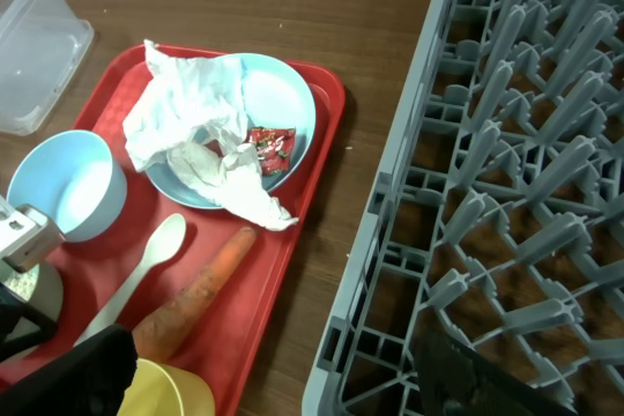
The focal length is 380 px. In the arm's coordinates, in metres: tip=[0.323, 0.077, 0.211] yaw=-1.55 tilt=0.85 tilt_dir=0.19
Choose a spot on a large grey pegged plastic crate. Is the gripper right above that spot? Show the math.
Large grey pegged plastic crate: pixel (524, 94)
Where the gripper would land: (315, 357)
Offset right in the image ≈ 0.175 m
Offset up in the image ≈ 0.206 m
Image right, in the arm's axes = (cos(yaw), sin(yaw)) = (cos(-1.55), sin(-1.55)) = (0.021, -1.000)
Image up, in the arm's axes = (-sin(yaw), cos(yaw)) = (1.000, 0.021)
Move = offset right × image right + offset up × image up = 0.175 × (0.021, -1.000) + 0.206 × (1.000, 0.021) = (0.210, -0.171) m
New position = tip + move = (0.323, 0.077) + (0.210, -0.171) = (0.533, -0.094) m
Length of the move = √(0.210² + (-0.171)²) = 0.271 m
Lined up (within 0.02 m)? 0.271 ≥ 0.02, so no
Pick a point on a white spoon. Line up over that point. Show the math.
White spoon: pixel (166, 238)
Where the gripper would land: (315, 357)
Offset right in the image ≈ -0.144 m
Offset up in the image ≈ 0.106 m
Image right, in the arm's axes = (cos(yaw), sin(yaw)) = (cos(-1.55), sin(-1.55)) = (0.021, -1.000)
Image up, in the arm's axes = (-sin(yaw), cos(yaw)) = (1.000, 0.021)
Move = offset right × image right + offset up × image up = -0.144 × (0.021, -1.000) + 0.106 × (1.000, 0.021) = (0.103, 0.146) m
New position = tip + move = (0.323, 0.077) + (0.103, 0.146) = (0.426, 0.223) m
Length of the move = √(0.103² + 0.146²) = 0.179 m
Already lined up (within 0.02 m)? 0.179 ≥ 0.02, so no
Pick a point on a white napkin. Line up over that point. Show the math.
White napkin: pixel (190, 102)
Where the gripper would land: (315, 357)
Offset right in the image ≈ -0.124 m
Offset up in the image ≈ 0.242 m
Image right, in the arm's axes = (cos(yaw), sin(yaw)) = (cos(-1.55), sin(-1.55)) = (0.021, -1.000)
Image up, in the arm's axes = (-sin(yaw), cos(yaw)) = (1.000, 0.021)
Move = offset right × image right + offset up × image up = -0.124 × (0.021, -1.000) + 0.242 × (1.000, 0.021) = (0.239, 0.129) m
New position = tip + move = (0.323, 0.077) + (0.239, 0.129) = (0.562, 0.206) m
Length of the move = √(0.239² + 0.129²) = 0.272 m
Already lined up (within 0.02 m)? 0.272 ≥ 0.02, so no
